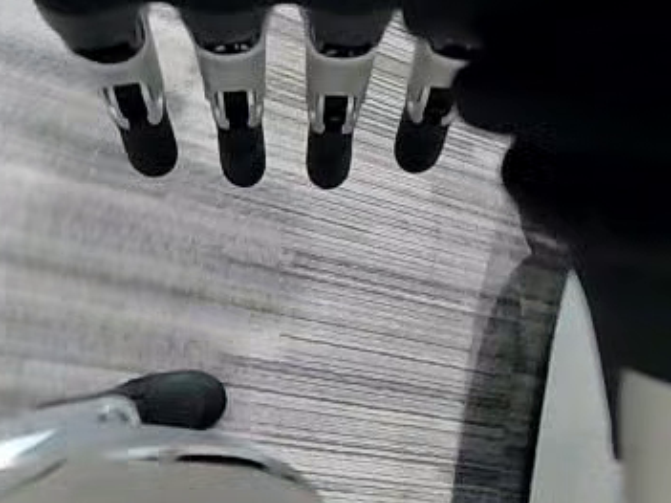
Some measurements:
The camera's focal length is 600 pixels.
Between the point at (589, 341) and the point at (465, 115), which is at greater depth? the point at (589, 341)
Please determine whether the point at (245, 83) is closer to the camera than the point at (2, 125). yes
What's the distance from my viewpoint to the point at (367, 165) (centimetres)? approximately 71.6 centimetres
